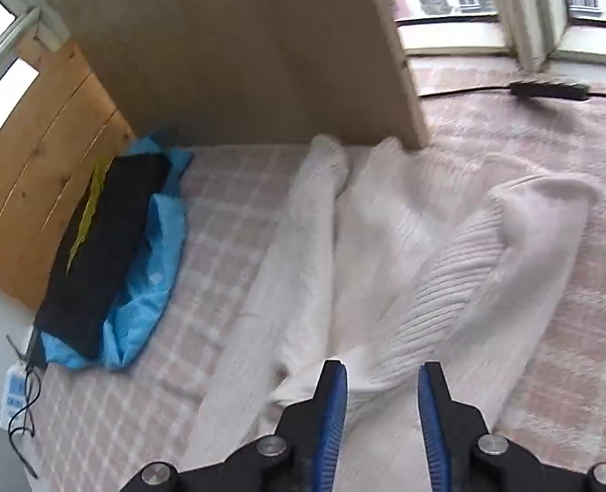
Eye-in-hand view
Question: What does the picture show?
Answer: A two-fingered gripper is over a white knitted garment lying on a pale checked cloth.

Question: what depth is the spot at pixel (326, 251) at
(in mm)
Answer: 288 millimeters.

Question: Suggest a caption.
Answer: A gripper poised over a crumpled white knit garment.

Question: Please compute the straight-line distance between the spot at pixel (228, 389) and the point at (481, 279). (in mm)
Answer: 223 millimeters.

Question: From this vantage point, how far off is the spot at pixel (306, 410)? (in mm)
Answer: 92 millimeters.

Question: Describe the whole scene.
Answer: A rumpled white knit garment lies on a pinkish-beige checked surface, with a gripper's dark, blue-lined fingers reaching in from the bottom. To the left, a black item with a yellow-green strip rests on something bright blue, near wooden planks. A wooden panel stands at the back, with a window and a black cable at the upper right.

Question: Depth estimate for the point at (481, 279), please. (in mm)
Answer: 216 millimeters.

